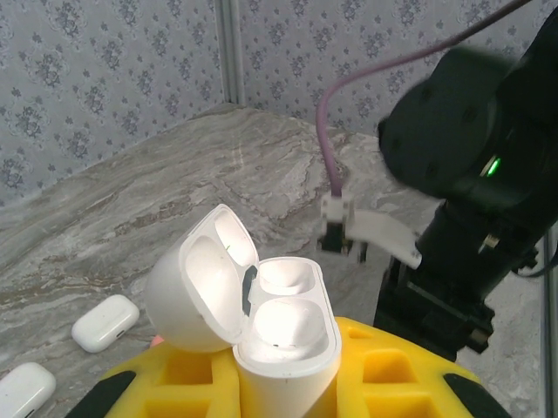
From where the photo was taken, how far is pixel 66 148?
0.598 m

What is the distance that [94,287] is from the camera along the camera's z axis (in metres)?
0.395

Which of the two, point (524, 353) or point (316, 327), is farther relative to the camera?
point (524, 353)

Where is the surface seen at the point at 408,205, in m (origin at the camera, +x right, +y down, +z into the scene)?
(0.192, -0.006, 0.523)

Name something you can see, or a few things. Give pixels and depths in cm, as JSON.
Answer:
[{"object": "open white pebble-shaped charging case", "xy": [283, 334], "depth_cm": 7.3}]

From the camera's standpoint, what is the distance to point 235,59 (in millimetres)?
866

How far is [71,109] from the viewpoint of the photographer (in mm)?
586

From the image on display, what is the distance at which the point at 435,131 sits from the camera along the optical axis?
0.157m

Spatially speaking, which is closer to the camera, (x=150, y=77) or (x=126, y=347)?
(x=126, y=347)

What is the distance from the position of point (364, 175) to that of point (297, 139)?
0.585 ft

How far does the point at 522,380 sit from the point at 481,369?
34mm

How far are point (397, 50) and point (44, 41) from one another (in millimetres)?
617

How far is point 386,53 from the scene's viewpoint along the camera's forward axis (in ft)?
2.258

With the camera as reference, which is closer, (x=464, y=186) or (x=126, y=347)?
(x=464, y=186)

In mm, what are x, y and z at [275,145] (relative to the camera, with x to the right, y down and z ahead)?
(-15, -127, 684)

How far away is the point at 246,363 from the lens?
61 millimetres

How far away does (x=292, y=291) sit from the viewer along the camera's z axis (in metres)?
0.089

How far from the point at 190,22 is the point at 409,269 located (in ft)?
2.466
